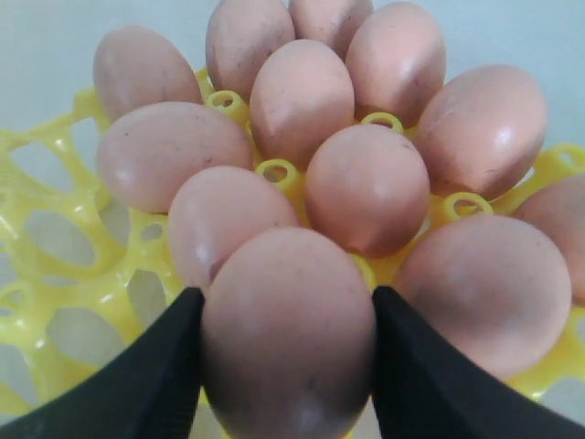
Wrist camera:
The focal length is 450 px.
range to the surface at column 181, row 263: 134 millimetres
the surface at column 215, row 72 vs the surface at column 418, row 250 closest: the surface at column 418, row 250
more remote of the surface at column 58, row 422 and the surface at column 516, row 115: the surface at column 516, row 115
which farther the surface at column 101, row 389 vs the surface at column 24, row 58: the surface at column 24, row 58
